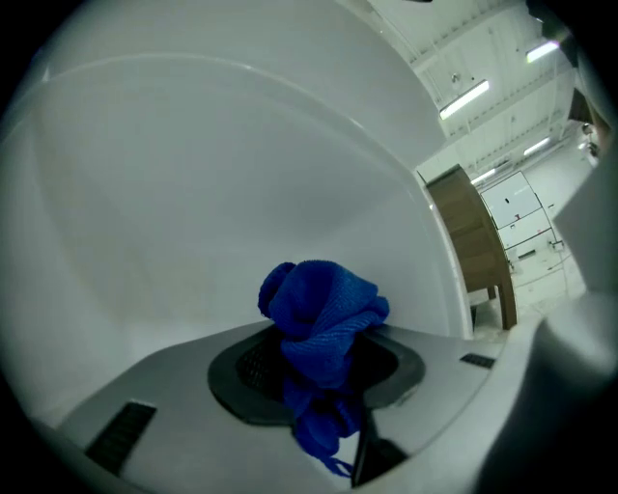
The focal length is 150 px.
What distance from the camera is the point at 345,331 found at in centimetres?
6.2

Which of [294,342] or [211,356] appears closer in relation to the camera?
[211,356]

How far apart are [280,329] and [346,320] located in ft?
0.120

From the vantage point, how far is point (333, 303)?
66 mm

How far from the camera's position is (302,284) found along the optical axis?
0.078 m

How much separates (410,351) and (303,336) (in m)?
0.052

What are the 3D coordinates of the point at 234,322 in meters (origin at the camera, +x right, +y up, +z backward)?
(-0.083, -0.083, -0.137)

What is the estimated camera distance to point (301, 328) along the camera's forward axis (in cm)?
7.2

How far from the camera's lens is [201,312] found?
127 millimetres

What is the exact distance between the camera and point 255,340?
0.061 m

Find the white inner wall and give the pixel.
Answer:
[241,174]

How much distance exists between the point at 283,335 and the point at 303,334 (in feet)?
0.044

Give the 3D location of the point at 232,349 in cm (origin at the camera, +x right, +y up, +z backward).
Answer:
(-3.6, -4.7, -5.3)

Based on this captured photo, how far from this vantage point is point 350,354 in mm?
68

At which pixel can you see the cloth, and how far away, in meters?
[323,318], 0.066 meters

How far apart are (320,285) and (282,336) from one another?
37 millimetres

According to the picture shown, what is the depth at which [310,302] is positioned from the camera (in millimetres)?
75
